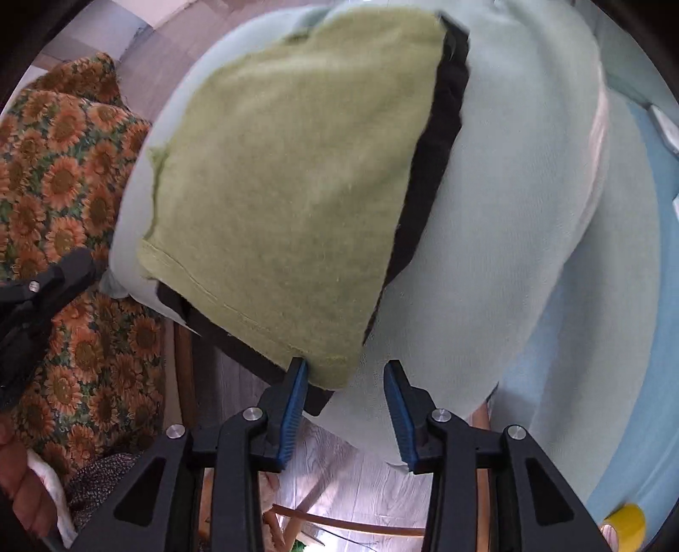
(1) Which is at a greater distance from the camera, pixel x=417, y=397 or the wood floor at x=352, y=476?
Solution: The wood floor at x=352, y=476
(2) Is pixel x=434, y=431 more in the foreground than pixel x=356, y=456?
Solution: Yes
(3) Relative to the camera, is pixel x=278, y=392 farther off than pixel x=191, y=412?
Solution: No
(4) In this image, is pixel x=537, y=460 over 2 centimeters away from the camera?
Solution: Yes
